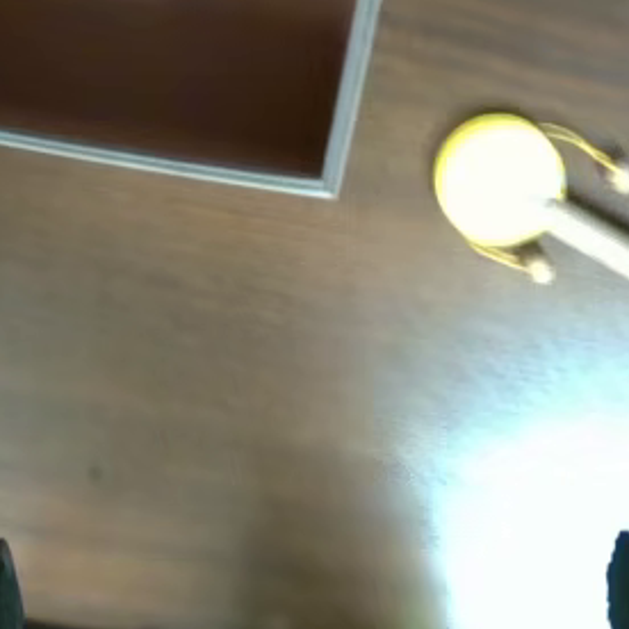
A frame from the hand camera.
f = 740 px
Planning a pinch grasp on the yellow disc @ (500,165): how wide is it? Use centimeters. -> Something like 5.5 cm.
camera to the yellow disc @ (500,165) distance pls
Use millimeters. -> Depth: 316 mm.
